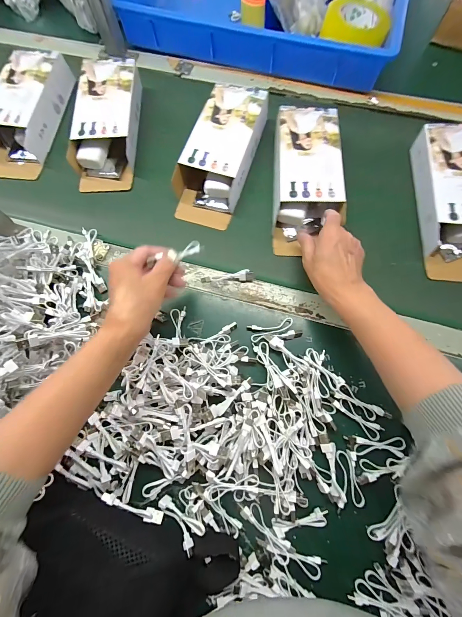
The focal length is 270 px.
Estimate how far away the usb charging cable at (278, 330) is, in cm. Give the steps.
Edges: (253, 340), (302, 330)
Real size ~ 7.1 cm
Apparent size = sqrt((302 - 253)**2 + (340 - 330)**2) = 50 px
Depth = focal length * real size / apparent size = 270 * 7.1 / 50 = 38.3 cm
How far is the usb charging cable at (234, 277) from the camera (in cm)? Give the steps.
Edges: (200, 281), (254, 275)
Real size ~ 8.3 cm
Apparent size = sqrt((254 - 200)**2 + (281 - 275)**2) = 54 px
Depth = focal length * real size / apparent size = 270 * 8.3 / 54 = 41.5 cm
